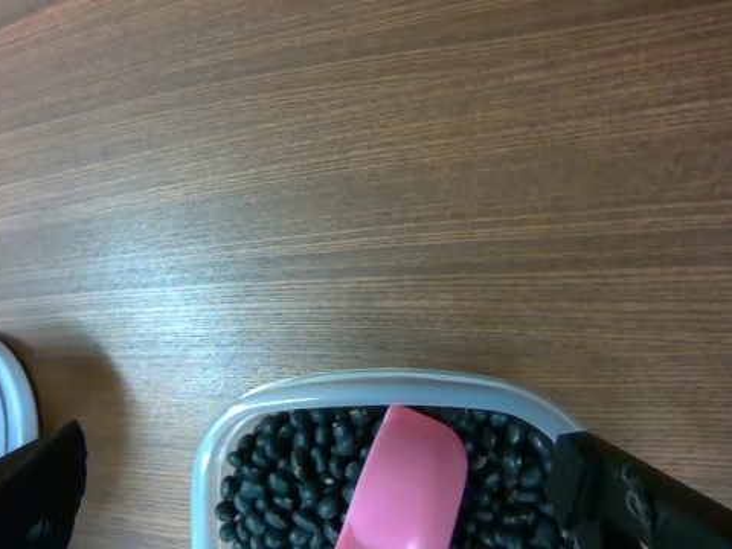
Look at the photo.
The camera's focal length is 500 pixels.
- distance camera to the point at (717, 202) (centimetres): 22.5
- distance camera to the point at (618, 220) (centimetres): 23.5
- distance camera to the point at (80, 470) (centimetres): 8.9
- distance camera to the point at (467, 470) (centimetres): 20.9
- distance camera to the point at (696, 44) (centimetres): 23.3
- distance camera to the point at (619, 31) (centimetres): 24.3
